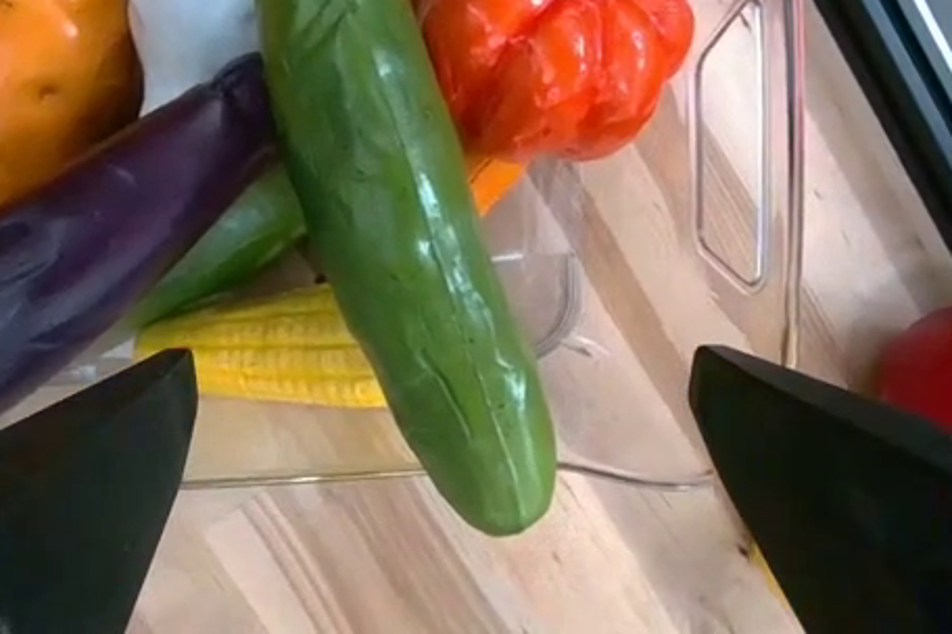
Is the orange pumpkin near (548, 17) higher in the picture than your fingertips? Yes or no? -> Yes.
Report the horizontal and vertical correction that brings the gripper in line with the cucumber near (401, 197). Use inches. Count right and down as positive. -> (-0.3, -0.6)
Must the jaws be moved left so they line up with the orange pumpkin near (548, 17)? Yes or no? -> No.
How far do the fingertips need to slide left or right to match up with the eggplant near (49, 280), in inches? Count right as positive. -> -3.7
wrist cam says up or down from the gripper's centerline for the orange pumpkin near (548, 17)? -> up
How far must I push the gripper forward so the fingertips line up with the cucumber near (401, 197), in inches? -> 2.0
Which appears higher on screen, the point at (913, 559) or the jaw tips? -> The jaw tips.
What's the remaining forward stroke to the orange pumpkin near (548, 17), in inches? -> 3.3
